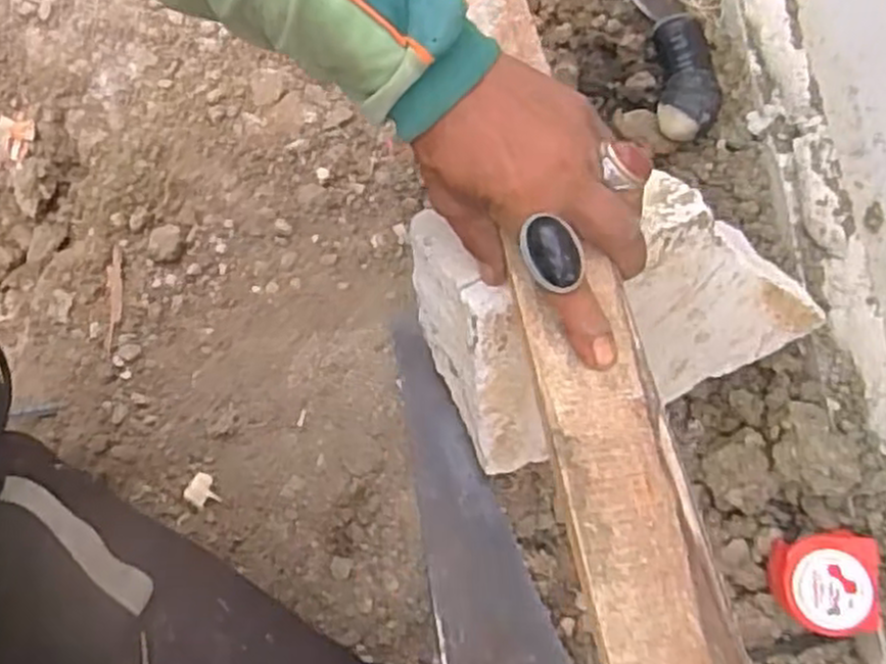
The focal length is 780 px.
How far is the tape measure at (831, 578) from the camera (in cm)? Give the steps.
Endpoints: (769, 586), (880, 586)
Actual span ~ 7.6 cm
Apparent span = 880 - 769 = 111 px
Distance = focal length * actual span / apparent span = 780 * 7.6 / 111 = 53.4 cm
